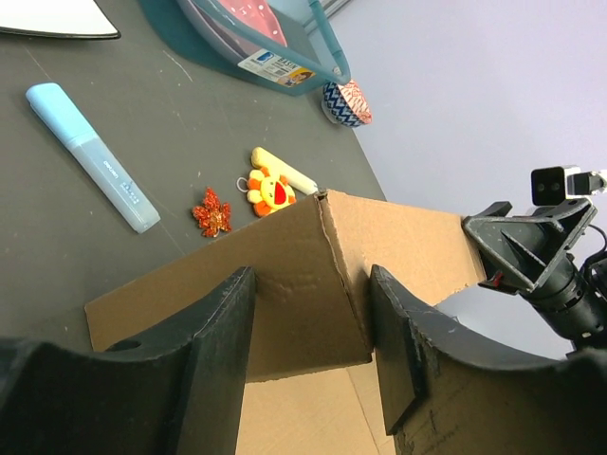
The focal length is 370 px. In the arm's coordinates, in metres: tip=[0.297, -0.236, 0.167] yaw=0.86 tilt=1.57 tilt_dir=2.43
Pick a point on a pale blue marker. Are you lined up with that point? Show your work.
Pale blue marker: at (51, 103)
Where the gripper would land if lowered vertically: (310, 275)
Error right in the picture ≈ -0.109 m
Error up in the picture ≈ 0.137 m
Picture right, in the arm's axes = (cos(yaw), sin(yaw)) = (cos(0.86), sin(0.86)) = (0.652, 0.758)
Picture up, in the arm's axes = (-sin(yaw), cos(yaw)) = (-0.758, 0.652)
Move = error right * picture right + error up * picture up = -0.109 * (0.652, 0.758) + 0.137 * (-0.758, 0.652) = (-0.175, 0.007) m
New position = tip + move = (0.297, -0.236) + (-0.175, 0.007) = (0.122, -0.229) m
Length of the move = sqrt((-0.175)^2 + 0.007^2) = 0.175 m
Lined up (within 0.02 m)? 0.175 >= 0.02, so no
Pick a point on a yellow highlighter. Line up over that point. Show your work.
Yellow highlighter: at (262, 158)
Where the gripper would land if lowered vertically: (310, 275)
Error right in the picture ≈ 0.073 m (measured in the arm's xy plane; from this camera angle, the point appears left of the landing spot)
Error up in the picture ≈ 0.249 m
Picture right, in the arm's axes = (cos(yaw), sin(yaw)) = (cos(0.86), sin(0.86)) = (0.652, 0.758)
Picture up, in the arm's axes = (-sin(yaw), cos(yaw)) = (-0.758, 0.652)
Move = error right * picture right + error up * picture up = 0.073 * (0.652, 0.758) + 0.249 * (-0.758, 0.652) = (-0.141, 0.218) m
New position = tip + move = (0.297, -0.236) + (-0.141, 0.218) = (0.156, -0.018) m
Length of the move = sqrt((-0.141)^2 + 0.218^2) = 0.260 m
Lined up already (within 0.02 m)? 0.260 >= 0.02, so no
